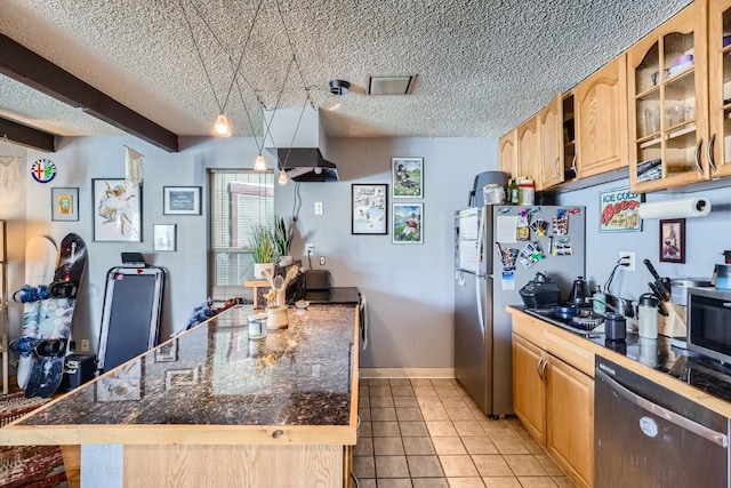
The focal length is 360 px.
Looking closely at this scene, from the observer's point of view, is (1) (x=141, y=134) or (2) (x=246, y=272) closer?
(1) (x=141, y=134)

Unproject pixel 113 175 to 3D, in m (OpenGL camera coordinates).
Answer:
(-2.50, 0.68, -3.61)

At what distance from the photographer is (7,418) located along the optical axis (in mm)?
2678

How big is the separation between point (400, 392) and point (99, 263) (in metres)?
3.16

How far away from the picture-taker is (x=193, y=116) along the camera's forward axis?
2.99m

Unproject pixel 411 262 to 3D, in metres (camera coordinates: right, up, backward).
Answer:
(0.45, -0.18, -3.54)

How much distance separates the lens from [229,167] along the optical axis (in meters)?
3.62

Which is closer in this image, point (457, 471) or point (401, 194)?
point (457, 471)

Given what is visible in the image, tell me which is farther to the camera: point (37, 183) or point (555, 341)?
point (37, 183)

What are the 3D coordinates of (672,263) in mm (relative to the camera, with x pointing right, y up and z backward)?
(1637, -104, -1944)

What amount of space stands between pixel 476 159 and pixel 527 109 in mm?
822

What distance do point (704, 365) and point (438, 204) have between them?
238 centimetres

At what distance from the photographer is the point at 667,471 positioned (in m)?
1.26

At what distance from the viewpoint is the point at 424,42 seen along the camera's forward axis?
72.9 inches

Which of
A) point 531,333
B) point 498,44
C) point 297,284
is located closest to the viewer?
point 498,44

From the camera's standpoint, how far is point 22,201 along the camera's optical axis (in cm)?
356

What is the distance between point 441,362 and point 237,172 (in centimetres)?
278

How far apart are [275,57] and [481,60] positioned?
1140mm

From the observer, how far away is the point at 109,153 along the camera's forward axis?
3.62 m

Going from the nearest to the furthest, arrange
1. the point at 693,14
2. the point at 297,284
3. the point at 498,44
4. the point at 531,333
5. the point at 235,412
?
the point at 235,412, the point at 693,14, the point at 498,44, the point at 531,333, the point at 297,284

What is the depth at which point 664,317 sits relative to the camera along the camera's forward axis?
1.74m

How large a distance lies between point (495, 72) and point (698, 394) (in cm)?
184

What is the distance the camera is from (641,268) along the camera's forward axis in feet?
7.11
